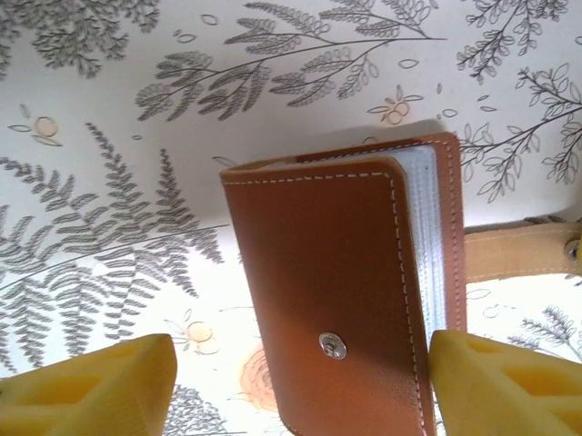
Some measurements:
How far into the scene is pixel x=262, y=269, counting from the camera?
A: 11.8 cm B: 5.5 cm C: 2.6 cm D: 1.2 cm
A
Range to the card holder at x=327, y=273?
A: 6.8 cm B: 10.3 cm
B
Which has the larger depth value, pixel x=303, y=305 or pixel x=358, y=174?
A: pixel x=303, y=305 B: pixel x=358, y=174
A
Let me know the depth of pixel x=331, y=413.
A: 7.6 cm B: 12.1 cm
B
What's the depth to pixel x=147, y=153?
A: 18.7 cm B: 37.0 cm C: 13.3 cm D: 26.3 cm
C
